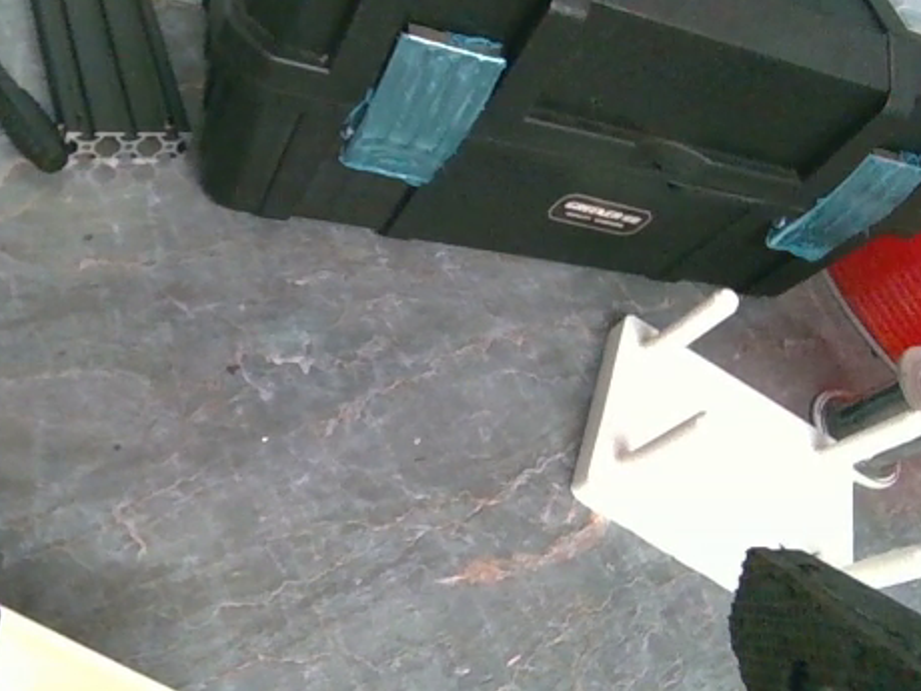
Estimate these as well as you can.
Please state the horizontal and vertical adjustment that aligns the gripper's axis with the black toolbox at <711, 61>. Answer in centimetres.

14.3 cm right, 4.2 cm up.

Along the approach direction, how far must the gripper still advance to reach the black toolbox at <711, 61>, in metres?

0.281 m.

